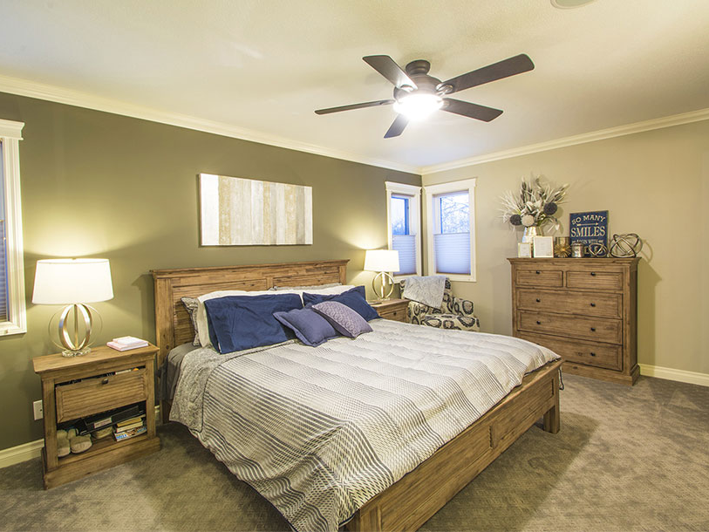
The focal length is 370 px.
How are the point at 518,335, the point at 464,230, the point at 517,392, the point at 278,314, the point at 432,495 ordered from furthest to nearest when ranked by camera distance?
the point at 464,230 → the point at 518,335 → the point at 278,314 → the point at 517,392 → the point at 432,495

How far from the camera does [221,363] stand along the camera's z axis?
7.95 feet

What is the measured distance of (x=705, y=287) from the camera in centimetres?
370

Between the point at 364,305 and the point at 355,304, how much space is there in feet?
0.43

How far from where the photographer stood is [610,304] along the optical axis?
3.80 metres

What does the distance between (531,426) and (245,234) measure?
2928 mm

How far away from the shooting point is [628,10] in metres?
1.98

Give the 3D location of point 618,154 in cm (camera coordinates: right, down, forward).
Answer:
(278, -117, 408)

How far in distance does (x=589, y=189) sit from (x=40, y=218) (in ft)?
16.9

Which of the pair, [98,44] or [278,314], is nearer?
[98,44]

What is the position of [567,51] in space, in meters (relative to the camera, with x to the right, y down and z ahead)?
(1.30, -1.32, 2.36)

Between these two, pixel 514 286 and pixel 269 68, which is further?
pixel 514 286

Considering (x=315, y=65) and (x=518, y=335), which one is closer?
(x=315, y=65)

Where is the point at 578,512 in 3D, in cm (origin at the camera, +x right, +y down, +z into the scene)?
(115, 127, 198)

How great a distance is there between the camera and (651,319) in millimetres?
3985

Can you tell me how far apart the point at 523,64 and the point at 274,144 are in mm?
2613

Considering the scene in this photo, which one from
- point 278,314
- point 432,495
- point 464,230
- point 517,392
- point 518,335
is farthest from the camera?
point 464,230

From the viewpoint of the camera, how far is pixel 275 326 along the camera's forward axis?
9.38ft

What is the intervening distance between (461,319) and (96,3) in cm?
422

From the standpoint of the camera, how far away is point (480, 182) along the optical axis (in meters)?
5.10

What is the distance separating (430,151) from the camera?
15.3ft

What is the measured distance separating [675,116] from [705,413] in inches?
105

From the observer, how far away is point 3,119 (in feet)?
7.82
